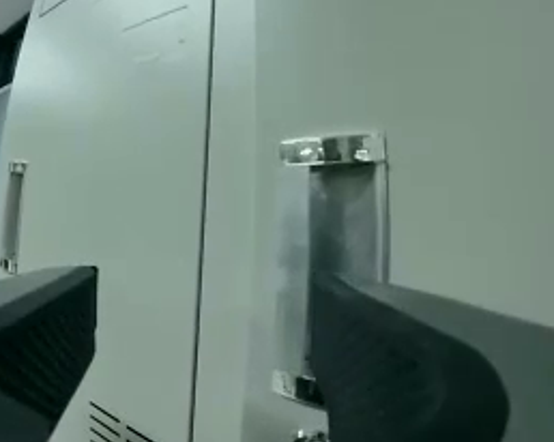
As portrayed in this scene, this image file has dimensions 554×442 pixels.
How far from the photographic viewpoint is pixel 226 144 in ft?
0.52

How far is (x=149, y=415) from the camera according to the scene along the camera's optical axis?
17.9 cm

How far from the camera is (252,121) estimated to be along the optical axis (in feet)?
0.50

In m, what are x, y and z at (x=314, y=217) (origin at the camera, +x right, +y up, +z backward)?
(0.016, 0.001, -0.142)

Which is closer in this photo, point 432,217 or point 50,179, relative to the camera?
point 432,217

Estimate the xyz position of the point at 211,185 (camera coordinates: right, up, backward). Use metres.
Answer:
(-0.033, 0.017, -0.162)

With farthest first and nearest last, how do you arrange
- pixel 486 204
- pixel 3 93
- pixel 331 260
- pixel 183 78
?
pixel 3 93 > pixel 183 78 > pixel 331 260 > pixel 486 204

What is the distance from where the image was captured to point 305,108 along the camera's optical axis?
142 millimetres

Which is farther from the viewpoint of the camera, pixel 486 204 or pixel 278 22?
pixel 278 22

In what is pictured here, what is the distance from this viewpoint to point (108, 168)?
19.3 cm

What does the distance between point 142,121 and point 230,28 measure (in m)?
0.08

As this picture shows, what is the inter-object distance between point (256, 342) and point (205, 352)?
30mm

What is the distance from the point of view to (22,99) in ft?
0.83

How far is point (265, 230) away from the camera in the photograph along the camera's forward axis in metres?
0.15

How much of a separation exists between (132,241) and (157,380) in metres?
0.08

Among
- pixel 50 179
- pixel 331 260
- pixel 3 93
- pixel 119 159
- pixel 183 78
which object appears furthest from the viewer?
pixel 3 93

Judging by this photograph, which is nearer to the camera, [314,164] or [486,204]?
[486,204]

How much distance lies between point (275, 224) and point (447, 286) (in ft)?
0.24

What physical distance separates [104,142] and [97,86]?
0.159 ft

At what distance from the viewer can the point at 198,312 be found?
0.17m

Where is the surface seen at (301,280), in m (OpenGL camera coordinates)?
(0.011, -0.025, -0.145)

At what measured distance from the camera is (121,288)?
187 millimetres

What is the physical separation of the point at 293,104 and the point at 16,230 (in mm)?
274
